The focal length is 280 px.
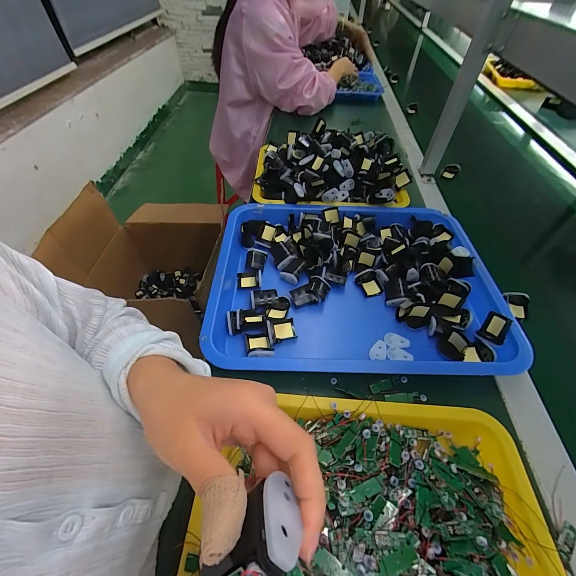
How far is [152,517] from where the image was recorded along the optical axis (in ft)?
0.723

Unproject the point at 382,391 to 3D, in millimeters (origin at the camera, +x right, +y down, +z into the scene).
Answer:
(124, 136, 365)

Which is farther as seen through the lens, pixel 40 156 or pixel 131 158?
pixel 131 158

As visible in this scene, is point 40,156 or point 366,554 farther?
point 40,156

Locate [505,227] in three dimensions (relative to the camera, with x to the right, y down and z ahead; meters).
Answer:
(0.646, -0.179, 0.830)

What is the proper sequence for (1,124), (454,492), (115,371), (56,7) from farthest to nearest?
(56,7) > (1,124) > (454,492) > (115,371)

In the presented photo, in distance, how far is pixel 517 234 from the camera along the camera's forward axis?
0.830 metres

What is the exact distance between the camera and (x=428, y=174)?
0.693 meters

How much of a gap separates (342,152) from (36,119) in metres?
1.760

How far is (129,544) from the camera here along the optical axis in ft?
0.627

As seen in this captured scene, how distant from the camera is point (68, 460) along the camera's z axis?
16.6 centimetres

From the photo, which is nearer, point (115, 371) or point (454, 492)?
point (115, 371)

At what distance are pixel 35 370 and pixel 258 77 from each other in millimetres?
1078

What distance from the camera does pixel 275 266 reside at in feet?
1.625

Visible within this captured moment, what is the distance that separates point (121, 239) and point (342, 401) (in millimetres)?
1139

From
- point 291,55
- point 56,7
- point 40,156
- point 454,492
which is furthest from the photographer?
point 56,7

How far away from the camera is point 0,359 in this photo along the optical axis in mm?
162

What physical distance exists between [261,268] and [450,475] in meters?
0.372

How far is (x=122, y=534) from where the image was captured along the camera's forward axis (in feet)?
0.605

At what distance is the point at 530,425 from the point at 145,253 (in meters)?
1.303

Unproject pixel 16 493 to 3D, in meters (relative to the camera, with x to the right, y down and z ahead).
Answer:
(-0.139, 0.105, 0.143)

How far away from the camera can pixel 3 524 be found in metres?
0.134

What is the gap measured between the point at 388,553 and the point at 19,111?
2.083 meters
